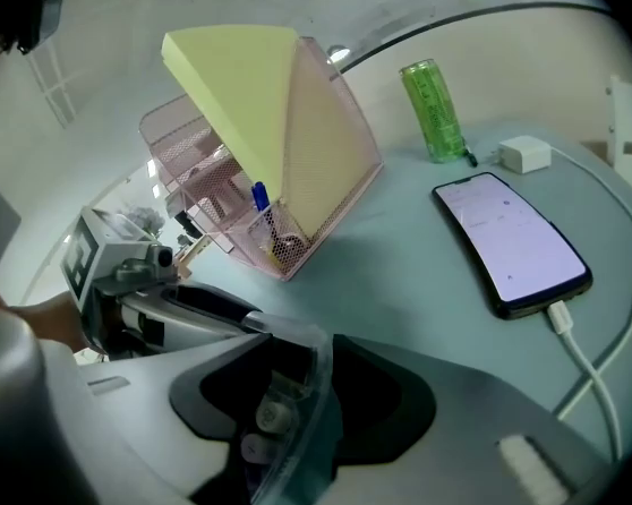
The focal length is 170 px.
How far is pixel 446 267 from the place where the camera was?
0.11 m

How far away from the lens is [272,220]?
0.19m

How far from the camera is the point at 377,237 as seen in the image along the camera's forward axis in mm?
180

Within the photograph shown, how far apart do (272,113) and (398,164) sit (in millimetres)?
241

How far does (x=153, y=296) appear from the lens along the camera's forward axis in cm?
9.5

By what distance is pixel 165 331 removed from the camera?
79 millimetres

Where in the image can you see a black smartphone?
(512, 240)

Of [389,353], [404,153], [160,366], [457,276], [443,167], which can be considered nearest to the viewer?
[160,366]

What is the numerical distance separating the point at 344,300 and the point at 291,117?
0.739 feet

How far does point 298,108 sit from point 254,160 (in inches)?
4.06

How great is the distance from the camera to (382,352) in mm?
68

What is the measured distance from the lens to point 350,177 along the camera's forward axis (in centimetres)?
27.1

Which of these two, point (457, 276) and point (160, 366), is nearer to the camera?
point (160, 366)

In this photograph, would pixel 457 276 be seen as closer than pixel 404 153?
Yes

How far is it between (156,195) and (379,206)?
6452 mm

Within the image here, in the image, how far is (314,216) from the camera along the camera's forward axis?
23.1 cm

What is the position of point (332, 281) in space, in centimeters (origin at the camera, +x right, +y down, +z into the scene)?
(1.6, 2.8, 16.7)

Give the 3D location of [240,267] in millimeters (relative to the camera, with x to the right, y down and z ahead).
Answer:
(-147, 30, 313)

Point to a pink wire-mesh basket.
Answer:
[315, 185]
